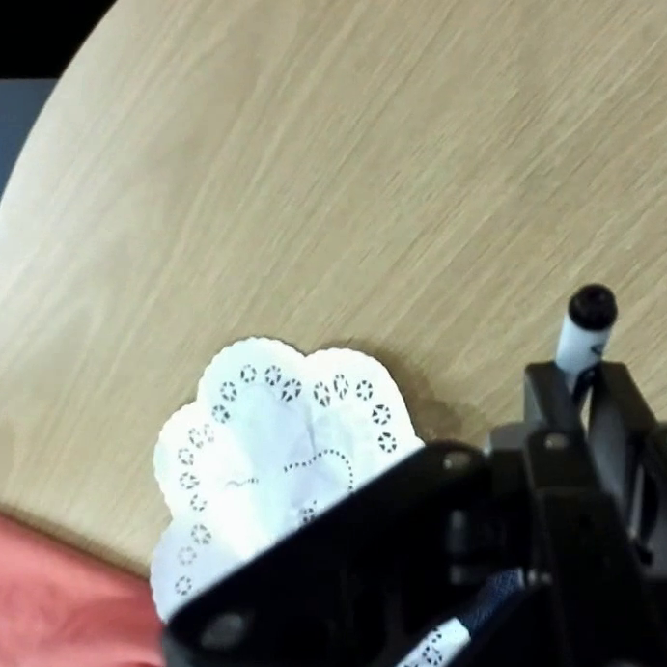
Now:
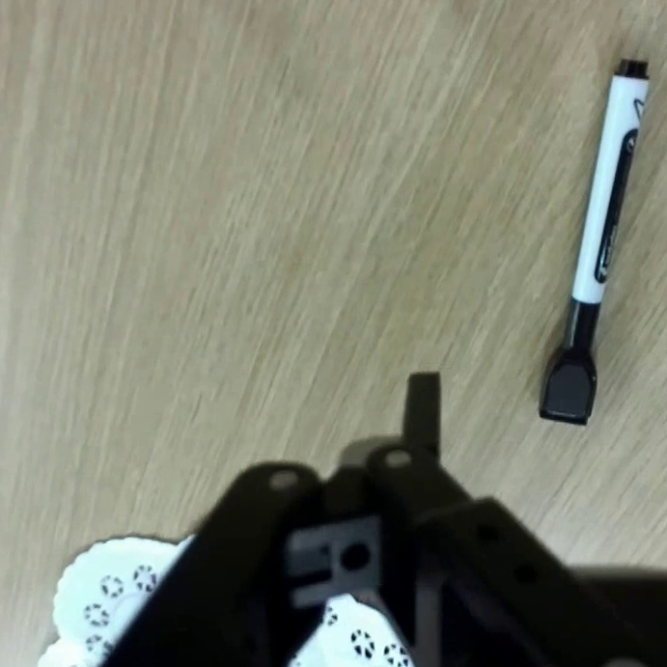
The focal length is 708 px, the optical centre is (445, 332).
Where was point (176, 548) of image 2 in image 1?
[304, 360]
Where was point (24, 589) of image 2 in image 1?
[188, 356]
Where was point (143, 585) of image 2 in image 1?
[269, 380]
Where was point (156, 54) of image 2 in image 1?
[442, 10]
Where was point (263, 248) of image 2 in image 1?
[455, 156]
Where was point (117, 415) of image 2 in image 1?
[309, 245]
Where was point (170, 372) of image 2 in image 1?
[358, 225]
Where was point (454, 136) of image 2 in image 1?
[611, 117]
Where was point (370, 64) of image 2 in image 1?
[574, 53]
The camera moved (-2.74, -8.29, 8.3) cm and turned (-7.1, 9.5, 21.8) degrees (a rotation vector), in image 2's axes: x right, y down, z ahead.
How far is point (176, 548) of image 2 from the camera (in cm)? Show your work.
Same point in image 1: (304, 360)
Lens distortion: small
Without the rotation = (304, 360) rotated by (7.1, -9.5, -21.8) degrees = (185, 349)
Shift in y = 349 - 548 = -199 px
Pixels from centre = 349 - 332 = 17 px
Depth = (focal length * move down - pixels from centre * move ahead) / shift = (708 * (-8.29) - 17 * 8.3) / (-199) = (-5869.32 - 141.1) / (-199) = -6010.42 / (-199) = 30.2 cm
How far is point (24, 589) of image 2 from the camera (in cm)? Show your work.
Same point in image 1: (188, 356)
Lens distortion: small
Without the rotation = (188, 356) rotated by (7.1, -9.5, -21.8) degrees = (63, 392)
Shift in y = 392 - 589 = -197 px
Pixels from centre = 392 - 332 = 60 px
Depth = (focal length * move down - pixels from centre * move ahead) / shift = (708 * (-8.29) - 60 * 8.3) / (-197) = (-5869.32 - 498) / (-197) = -6367.32 / (-197) = 32.3 cm
